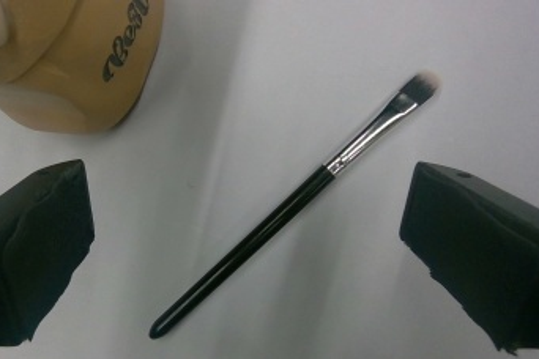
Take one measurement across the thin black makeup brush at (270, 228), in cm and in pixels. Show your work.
Actual size ≈ 15.6 cm
Endpoints: (155, 338), (431, 77)
Size in the image = √((431 − 155)² + (338 − 77)²) = 380 px
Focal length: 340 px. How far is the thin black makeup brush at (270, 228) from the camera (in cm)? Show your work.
Distance from the camera = focal length × actual size ÷ size in the image = 340 × 15.6 ÷ 380 = 14.0 cm
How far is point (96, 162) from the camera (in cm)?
15.3
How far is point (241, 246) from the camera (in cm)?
14.4
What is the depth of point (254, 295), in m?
0.15
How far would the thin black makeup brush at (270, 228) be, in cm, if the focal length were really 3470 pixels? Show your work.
Distance from the camera = focal length × actual size ÷ size in the image = 3470 × 15.6 ÷ 380 = 142.5 cm
